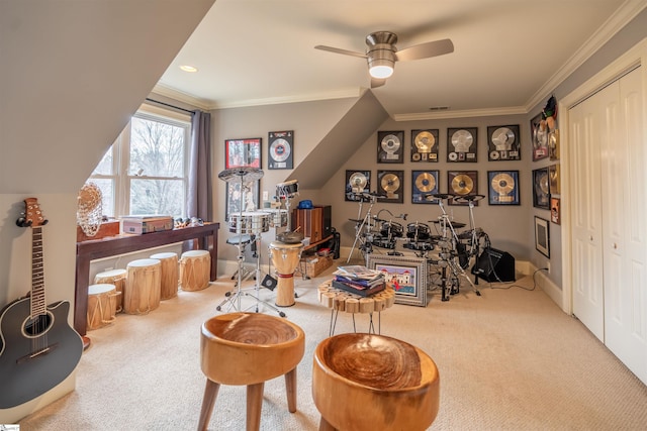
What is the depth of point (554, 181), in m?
3.320
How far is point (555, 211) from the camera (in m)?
3.354
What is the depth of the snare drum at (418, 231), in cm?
383.0
